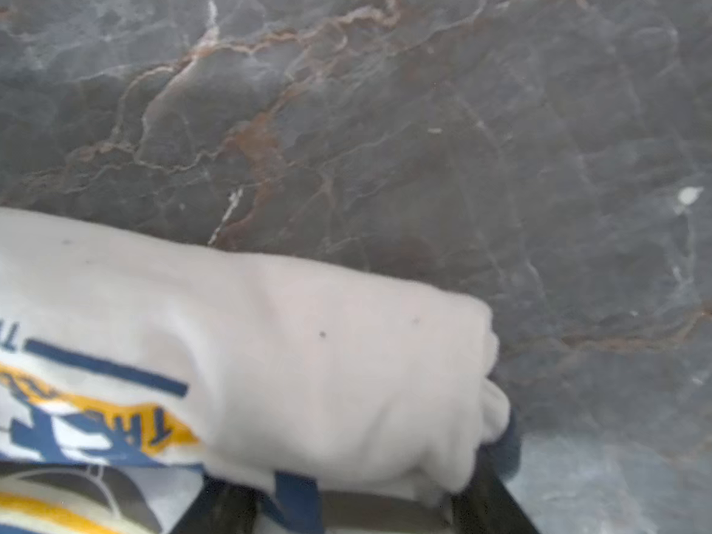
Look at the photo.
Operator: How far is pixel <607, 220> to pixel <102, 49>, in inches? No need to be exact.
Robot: 5in
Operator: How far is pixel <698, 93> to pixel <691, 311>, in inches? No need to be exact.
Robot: 2in
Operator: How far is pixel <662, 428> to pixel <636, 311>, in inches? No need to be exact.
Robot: 1in
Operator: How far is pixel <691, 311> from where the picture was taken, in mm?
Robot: 92mm
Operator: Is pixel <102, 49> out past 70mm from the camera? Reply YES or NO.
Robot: YES
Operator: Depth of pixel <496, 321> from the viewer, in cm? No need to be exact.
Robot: 10cm
